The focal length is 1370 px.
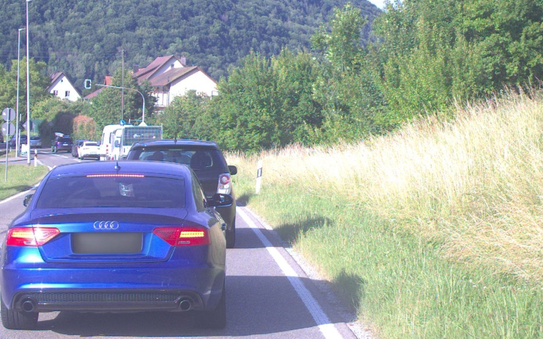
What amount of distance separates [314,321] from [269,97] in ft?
216

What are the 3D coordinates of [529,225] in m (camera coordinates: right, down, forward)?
(2.75, 0.59, 14.54)

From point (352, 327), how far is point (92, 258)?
2.58 metres

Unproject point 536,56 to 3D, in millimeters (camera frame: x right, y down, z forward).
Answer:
(8996, -3812, 46407)

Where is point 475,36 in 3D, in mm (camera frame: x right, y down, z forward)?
(6915, -4506, 46343)

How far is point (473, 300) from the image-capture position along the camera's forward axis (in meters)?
11.4

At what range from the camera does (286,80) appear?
79094mm

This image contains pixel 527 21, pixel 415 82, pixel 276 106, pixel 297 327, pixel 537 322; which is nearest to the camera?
pixel 537 322

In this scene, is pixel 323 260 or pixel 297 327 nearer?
pixel 297 327

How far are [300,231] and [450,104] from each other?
1665 centimetres

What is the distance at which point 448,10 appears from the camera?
154 ft

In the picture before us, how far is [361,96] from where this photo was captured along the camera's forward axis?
4799 cm

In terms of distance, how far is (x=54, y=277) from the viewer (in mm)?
10154

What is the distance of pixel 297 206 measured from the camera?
2883 centimetres

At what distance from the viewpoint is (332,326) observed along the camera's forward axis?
460 inches

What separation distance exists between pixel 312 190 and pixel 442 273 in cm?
2053

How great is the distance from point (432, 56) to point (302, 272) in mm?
22782

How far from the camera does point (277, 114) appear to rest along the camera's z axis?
257 feet

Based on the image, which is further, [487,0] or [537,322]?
[487,0]

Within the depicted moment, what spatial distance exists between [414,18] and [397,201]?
22580 millimetres

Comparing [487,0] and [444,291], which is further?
[487,0]

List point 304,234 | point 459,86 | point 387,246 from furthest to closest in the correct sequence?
1. point 459,86
2. point 304,234
3. point 387,246

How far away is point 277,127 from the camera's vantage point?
78.9 meters
